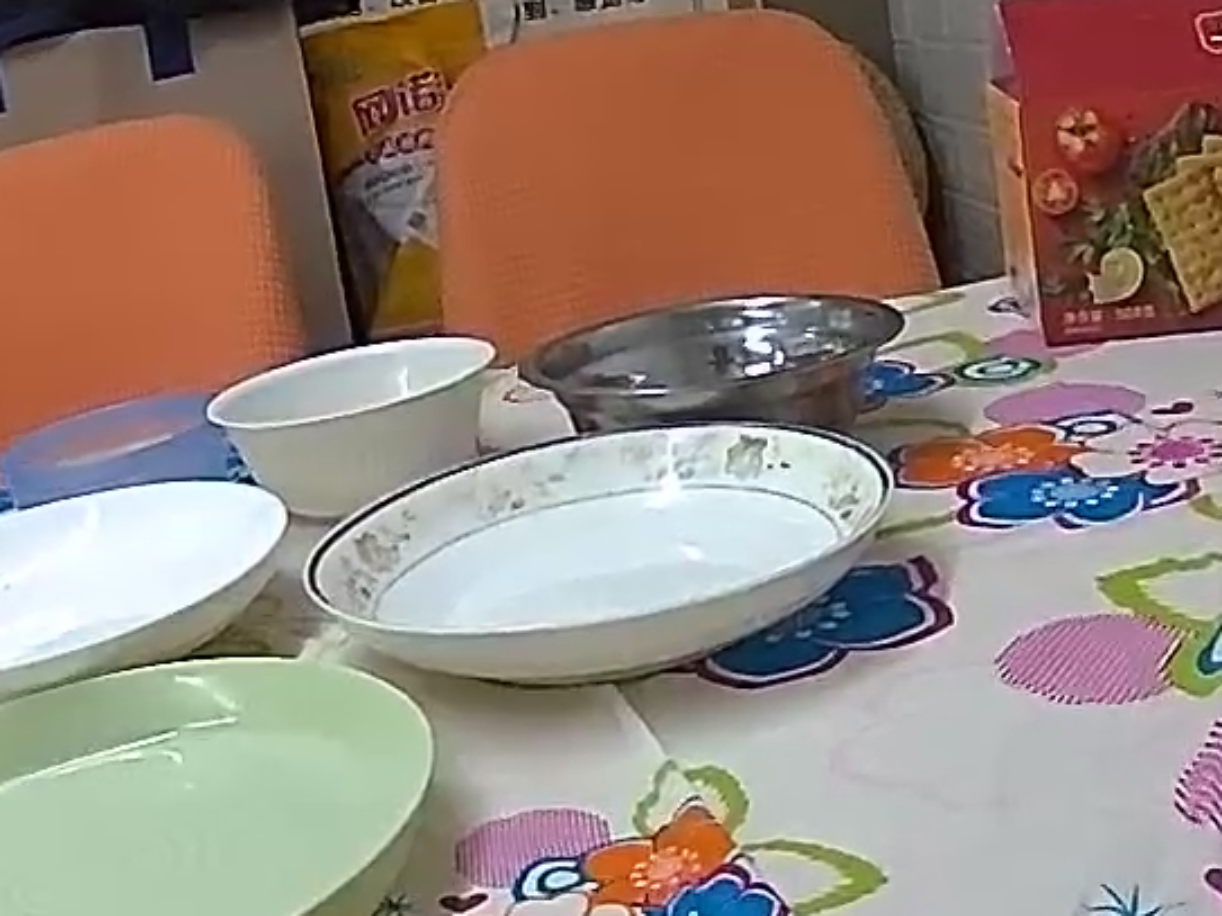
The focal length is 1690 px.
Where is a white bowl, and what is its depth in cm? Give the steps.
Pixel: (338, 428)
Edge pixels: (249, 463), (483, 375)
Span in the image = sqrt((483 - 249)^2 + (463 - 375)^2) = 250 px
Physical span ≈ 9.6 cm
Distance from the camera = focal length * physical span / span in the image = 1690 * 9.6 / 250 = 64.9 cm
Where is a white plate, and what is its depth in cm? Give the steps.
Pixel: (613, 550)
Edge pixels: (314, 597), (879, 520)
Span in the image = sqrt((879 - 314)^2 + (597 - 520)^2) = 570 px
Physical span ≈ 17.4 cm
Distance from the camera = focal length * physical span / span in the image = 1690 * 17.4 / 570 = 51.6 cm
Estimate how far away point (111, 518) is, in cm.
61.7
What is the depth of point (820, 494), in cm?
53.7
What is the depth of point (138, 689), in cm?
46.7
